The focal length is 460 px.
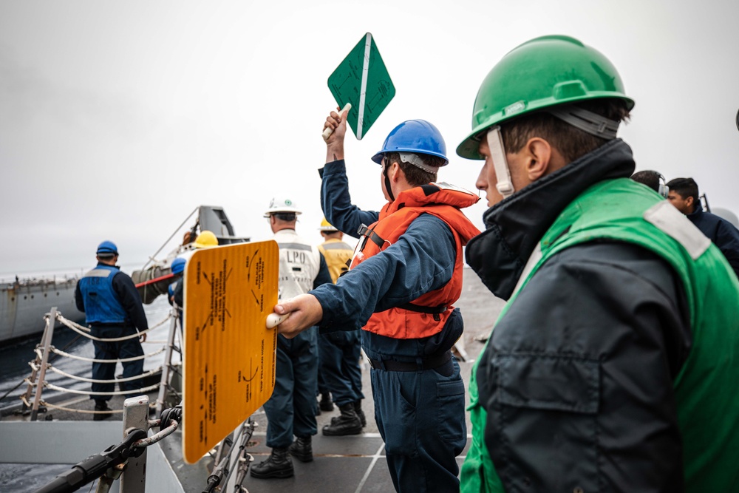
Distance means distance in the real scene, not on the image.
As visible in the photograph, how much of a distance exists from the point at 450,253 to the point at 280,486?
3.01 m

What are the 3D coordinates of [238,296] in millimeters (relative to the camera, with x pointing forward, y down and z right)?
(1287, 140, -364)

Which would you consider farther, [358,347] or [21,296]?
[21,296]

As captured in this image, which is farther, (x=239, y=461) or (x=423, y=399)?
(x=239, y=461)

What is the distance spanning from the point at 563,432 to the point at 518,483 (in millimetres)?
149

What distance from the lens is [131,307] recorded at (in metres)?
7.42

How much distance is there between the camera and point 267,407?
169 inches

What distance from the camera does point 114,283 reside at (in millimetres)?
7312

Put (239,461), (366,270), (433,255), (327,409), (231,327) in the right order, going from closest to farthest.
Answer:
(231,327) < (366,270) < (433,255) < (239,461) < (327,409)

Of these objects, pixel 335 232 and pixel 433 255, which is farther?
pixel 335 232

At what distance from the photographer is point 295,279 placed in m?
4.88

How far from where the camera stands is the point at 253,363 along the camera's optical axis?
4.63ft

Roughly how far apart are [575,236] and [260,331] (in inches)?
36.7

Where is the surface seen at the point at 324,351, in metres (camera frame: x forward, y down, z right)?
(5.88, 1.33, -0.57)

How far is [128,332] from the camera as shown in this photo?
7582 mm

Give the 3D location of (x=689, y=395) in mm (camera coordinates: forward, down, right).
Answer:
(985, 316, 681)

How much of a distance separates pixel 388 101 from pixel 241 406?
2.40 m

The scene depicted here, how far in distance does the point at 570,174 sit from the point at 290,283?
3.96 m

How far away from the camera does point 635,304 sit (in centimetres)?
85

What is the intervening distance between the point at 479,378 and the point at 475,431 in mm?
201

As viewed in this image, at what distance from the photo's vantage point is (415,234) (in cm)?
214

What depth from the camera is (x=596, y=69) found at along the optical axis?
1283 millimetres

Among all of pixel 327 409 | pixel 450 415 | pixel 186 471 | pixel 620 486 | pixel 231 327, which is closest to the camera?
pixel 620 486
